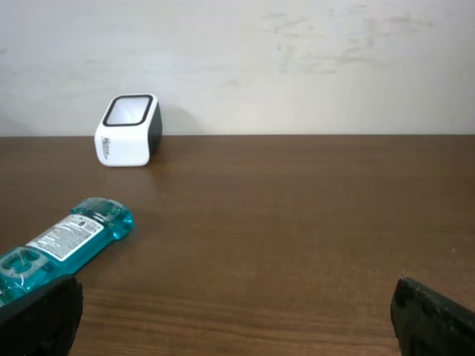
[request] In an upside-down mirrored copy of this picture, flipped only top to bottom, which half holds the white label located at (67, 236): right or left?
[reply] left
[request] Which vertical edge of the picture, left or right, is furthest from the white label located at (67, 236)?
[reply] right
